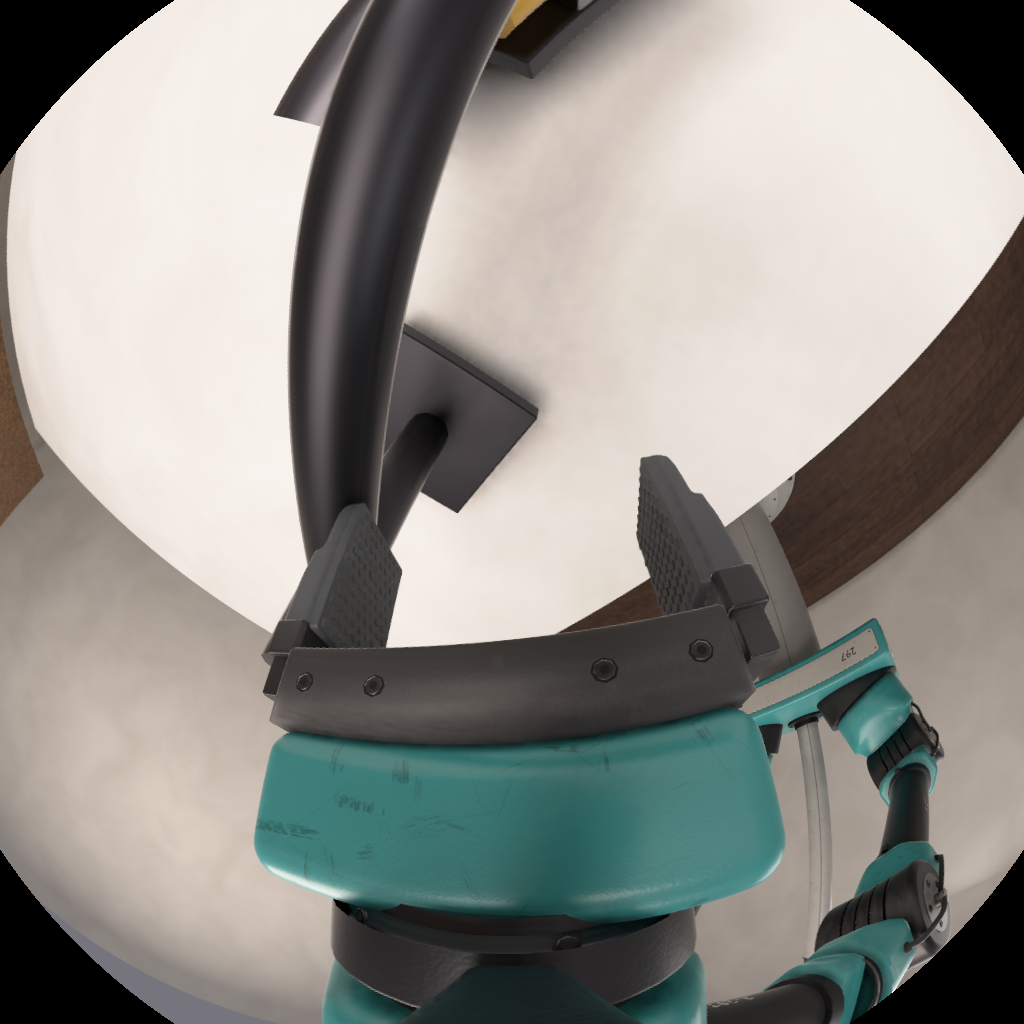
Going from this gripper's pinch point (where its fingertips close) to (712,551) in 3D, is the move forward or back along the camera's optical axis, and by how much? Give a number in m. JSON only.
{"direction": "back", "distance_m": 0.052}

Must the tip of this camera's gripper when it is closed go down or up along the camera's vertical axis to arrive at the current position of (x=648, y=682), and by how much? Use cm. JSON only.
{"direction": "down", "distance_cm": 2.5}

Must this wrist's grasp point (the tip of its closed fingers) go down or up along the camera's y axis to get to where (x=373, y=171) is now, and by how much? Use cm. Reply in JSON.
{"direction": "up", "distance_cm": 7.7}

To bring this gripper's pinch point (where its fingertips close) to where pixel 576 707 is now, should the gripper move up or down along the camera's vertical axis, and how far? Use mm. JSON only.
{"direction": "down", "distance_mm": 29}

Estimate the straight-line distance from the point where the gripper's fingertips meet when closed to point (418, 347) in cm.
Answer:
18.2

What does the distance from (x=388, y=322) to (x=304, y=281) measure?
0.086 ft

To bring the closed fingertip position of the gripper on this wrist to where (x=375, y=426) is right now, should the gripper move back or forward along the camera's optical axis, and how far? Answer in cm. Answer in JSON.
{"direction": "back", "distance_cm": 2.0}

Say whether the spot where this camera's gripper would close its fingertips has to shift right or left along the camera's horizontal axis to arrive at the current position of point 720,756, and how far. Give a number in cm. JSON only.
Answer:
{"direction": "right", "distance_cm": 3.3}

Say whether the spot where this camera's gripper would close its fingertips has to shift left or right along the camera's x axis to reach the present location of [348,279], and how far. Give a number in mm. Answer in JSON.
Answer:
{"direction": "left", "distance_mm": 37}

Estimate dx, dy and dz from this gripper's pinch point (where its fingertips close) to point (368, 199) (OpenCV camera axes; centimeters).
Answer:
(-3.0, -7.3, -7.4)

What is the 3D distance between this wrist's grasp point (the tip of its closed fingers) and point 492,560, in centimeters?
30.7

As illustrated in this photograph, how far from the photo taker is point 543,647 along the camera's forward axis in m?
0.064

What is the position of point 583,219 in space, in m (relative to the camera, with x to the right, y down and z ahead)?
(0.048, -0.198, 0.192)

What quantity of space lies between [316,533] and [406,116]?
5.49 inches

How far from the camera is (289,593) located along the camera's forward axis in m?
0.590

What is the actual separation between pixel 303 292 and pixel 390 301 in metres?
0.024

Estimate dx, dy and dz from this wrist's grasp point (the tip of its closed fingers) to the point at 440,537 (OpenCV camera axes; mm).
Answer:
(-80, 26, 287)

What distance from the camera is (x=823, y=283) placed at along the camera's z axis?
0.174 m

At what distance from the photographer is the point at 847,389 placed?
0.729 feet

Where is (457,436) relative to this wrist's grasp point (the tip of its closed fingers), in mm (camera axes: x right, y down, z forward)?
(-42, -65, 163)
